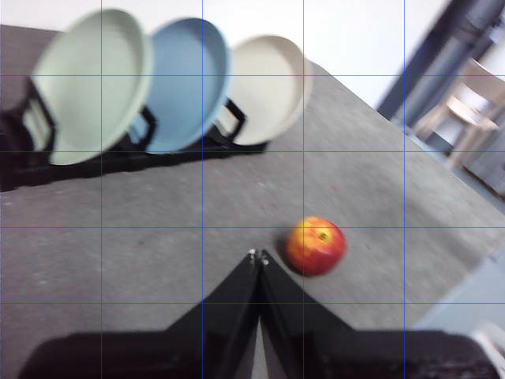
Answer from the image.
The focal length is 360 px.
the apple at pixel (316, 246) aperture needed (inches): 2.8
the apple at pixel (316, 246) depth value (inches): 17.5
